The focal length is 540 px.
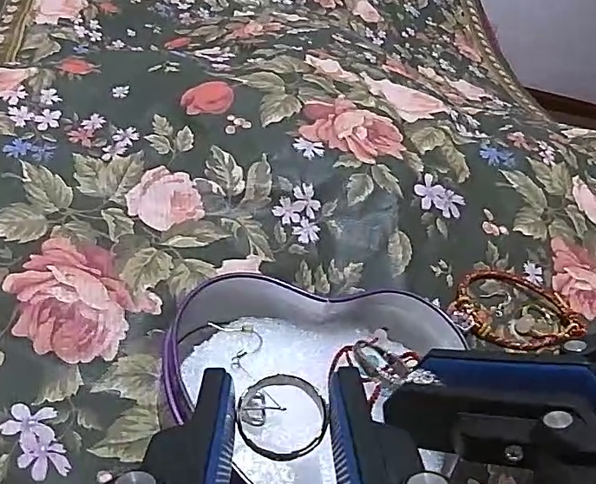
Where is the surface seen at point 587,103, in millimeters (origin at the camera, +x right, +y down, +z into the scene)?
(1321, -633, 2121)

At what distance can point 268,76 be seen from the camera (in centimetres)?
29.3

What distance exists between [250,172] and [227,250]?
0.146 feet

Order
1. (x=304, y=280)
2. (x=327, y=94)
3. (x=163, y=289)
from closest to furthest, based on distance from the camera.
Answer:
(x=163, y=289)
(x=304, y=280)
(x=327, y=94)

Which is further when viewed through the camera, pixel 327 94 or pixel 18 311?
pixel 327 94

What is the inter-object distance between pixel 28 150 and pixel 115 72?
8.4 centimetres

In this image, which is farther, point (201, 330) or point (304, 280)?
point (304, 280)

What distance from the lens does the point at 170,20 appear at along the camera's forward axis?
537 mm

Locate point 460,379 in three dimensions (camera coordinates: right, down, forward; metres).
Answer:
(0.046, 0.039, 0.142)

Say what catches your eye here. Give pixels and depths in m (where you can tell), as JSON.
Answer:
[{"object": "silver ring", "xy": [282, 426]}, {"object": "heart-shaped tin", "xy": [198, 317], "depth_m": 0.163}]

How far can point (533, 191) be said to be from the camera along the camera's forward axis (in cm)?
29.8

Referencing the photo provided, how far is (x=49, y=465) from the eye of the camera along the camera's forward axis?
0.14m

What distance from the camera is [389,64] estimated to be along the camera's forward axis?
1.524ft

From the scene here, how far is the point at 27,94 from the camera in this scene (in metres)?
0.26

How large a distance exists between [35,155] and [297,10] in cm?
43.1

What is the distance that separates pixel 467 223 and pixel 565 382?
14.7 cm

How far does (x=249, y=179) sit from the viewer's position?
0.24 metres

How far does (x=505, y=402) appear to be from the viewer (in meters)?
0.12
